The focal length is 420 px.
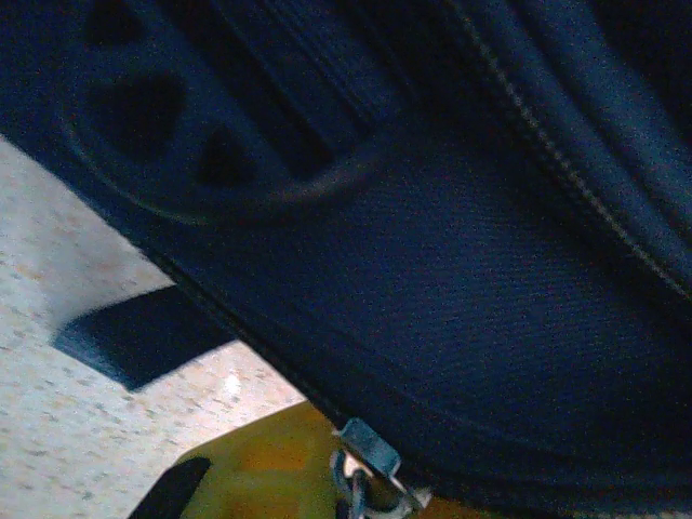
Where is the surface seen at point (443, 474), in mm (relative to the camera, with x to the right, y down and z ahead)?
(14, 32, 61)

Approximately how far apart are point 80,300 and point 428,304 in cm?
11.4

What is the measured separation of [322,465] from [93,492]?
14.7 centimetres

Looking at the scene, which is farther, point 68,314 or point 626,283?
point 68,314

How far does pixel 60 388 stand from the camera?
0.143 meters

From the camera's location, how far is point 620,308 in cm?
8.8

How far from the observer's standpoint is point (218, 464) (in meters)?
0.062

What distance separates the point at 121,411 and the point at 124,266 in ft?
0.187

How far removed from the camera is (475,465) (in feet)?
0.202

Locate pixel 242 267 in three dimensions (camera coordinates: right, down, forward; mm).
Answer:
(-20, 2, 81)

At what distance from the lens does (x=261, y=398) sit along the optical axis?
0.525 ft

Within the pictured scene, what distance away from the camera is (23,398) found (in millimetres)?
141

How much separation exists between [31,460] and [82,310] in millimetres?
64

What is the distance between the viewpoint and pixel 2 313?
0.130 metres

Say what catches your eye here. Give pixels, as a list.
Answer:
- black strap [134, 338]

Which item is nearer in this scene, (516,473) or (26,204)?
(516,473)

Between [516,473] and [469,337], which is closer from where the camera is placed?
[516,473]

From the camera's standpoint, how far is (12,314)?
0.131 metres
